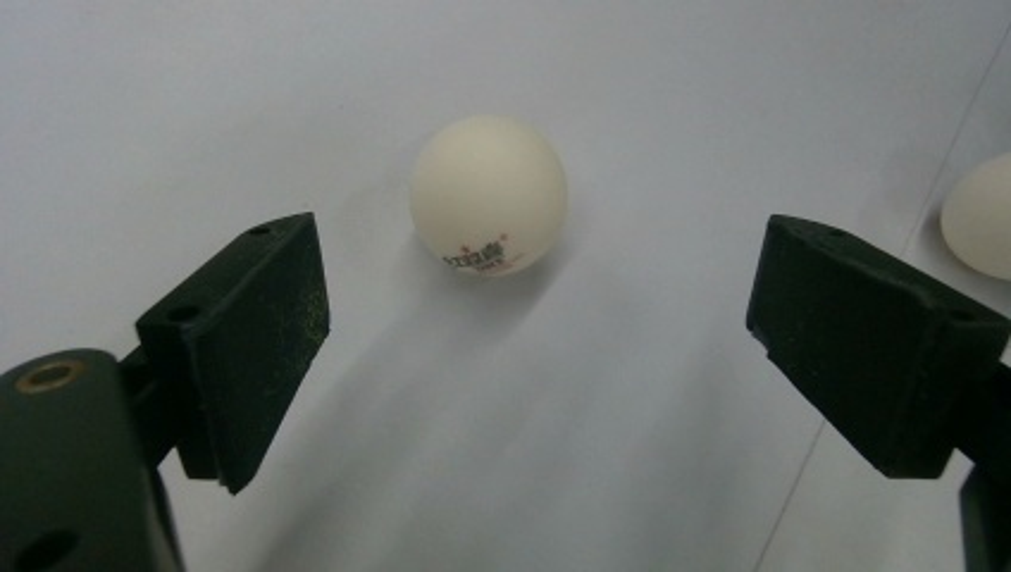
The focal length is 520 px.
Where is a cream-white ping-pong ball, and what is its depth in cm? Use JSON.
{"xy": [490, 194], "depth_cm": 11.3}
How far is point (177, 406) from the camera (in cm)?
7.1
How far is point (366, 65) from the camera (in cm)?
16.8
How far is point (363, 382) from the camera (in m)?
0.127
